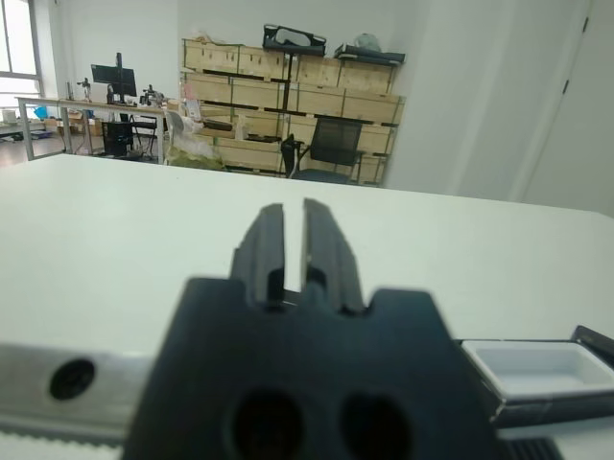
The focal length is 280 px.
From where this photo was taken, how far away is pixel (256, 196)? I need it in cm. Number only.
51
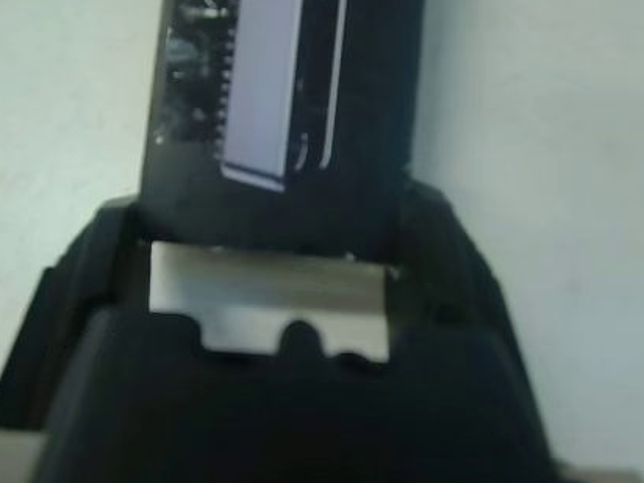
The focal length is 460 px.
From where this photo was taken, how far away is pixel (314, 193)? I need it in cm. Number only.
10
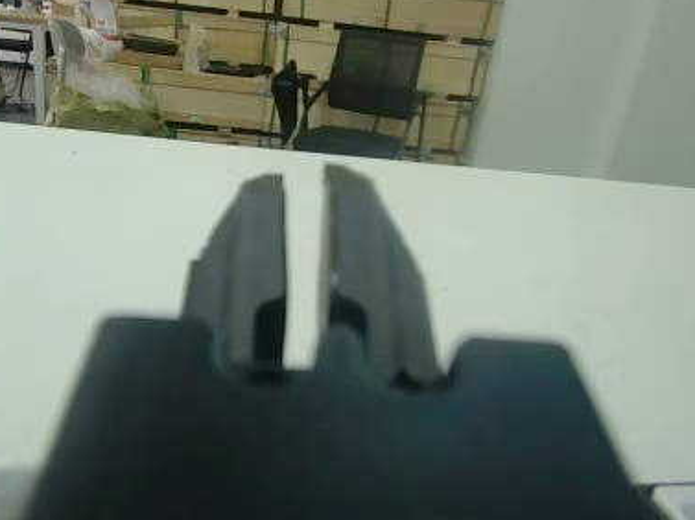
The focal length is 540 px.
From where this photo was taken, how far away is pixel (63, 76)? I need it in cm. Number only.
203
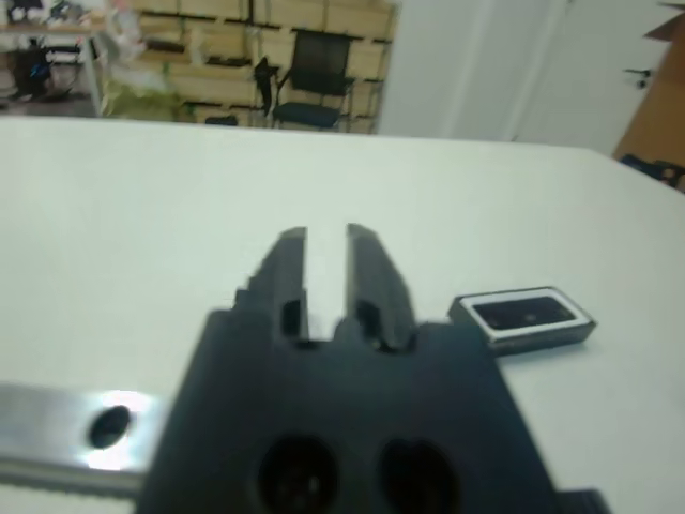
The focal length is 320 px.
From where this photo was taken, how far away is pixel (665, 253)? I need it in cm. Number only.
42
